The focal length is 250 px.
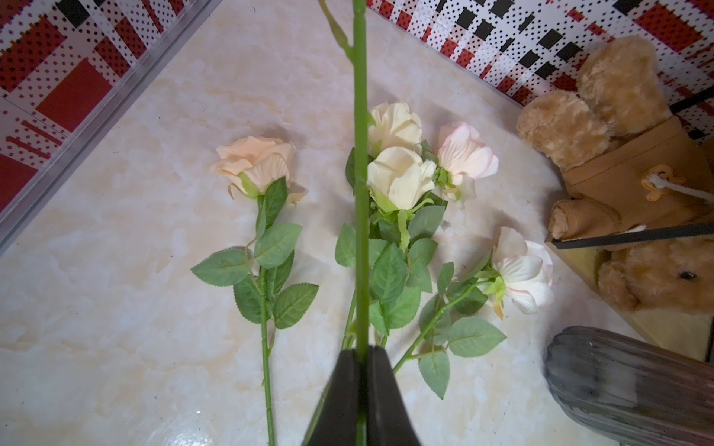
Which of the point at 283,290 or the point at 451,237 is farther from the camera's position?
the point at 451,237

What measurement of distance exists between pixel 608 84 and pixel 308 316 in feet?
1.326

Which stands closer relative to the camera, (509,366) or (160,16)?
(509,366)

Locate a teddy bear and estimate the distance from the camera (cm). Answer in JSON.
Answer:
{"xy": [618, 154], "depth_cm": 29.0}

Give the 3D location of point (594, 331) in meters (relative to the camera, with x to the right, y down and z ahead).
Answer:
(0.264, 0.118, 0.282)

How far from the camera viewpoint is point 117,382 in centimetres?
21.2

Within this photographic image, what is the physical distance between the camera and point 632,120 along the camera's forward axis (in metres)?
0.287

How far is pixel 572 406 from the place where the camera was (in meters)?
0.277

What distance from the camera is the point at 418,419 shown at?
26.3cm

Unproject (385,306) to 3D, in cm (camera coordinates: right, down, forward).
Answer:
(2.5, 8.2, 25.5)

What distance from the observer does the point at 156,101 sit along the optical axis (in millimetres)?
266

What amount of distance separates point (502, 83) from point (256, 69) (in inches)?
14.75

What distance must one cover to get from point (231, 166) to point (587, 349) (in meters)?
0.405

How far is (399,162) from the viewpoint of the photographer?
24.0cm

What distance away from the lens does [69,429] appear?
199mm

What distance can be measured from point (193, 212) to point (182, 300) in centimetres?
8.0

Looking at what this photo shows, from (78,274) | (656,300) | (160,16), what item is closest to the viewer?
(78,274)

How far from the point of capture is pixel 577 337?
0.288 m
